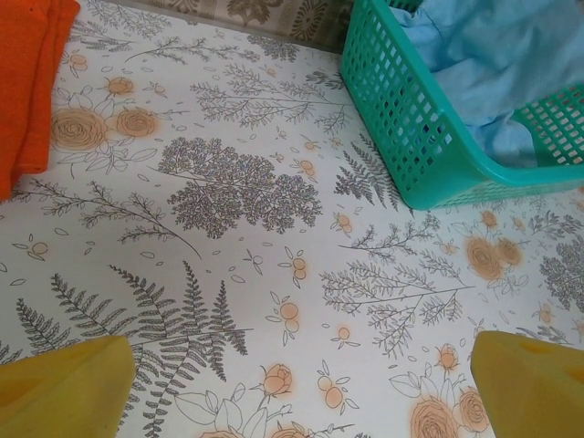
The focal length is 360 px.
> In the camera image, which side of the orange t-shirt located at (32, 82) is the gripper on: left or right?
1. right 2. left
1. right
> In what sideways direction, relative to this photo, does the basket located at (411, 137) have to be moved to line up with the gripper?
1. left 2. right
1. left
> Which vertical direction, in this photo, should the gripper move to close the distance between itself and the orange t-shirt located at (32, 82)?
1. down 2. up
2. up
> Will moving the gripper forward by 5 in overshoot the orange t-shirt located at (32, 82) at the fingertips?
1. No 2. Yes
1. No
